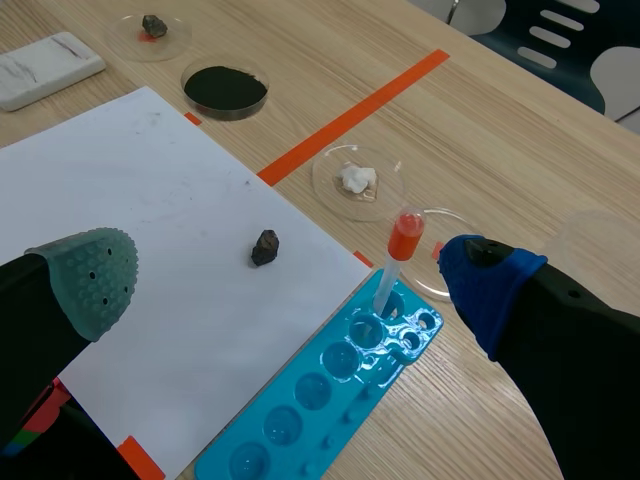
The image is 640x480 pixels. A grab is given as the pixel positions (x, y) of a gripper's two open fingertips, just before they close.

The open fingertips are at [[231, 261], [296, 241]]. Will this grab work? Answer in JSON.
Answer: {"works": true}

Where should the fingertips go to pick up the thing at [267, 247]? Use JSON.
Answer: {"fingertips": [[245, 242], [288, 261]]}

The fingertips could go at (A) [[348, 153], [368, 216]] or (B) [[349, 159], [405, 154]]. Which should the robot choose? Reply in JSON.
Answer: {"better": "A", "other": "misses"}

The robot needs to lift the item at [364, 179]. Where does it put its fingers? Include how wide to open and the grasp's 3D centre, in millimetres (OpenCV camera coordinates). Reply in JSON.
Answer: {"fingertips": [[348, 158], [365, 210]], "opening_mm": 62, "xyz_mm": [28, -51, 368]}

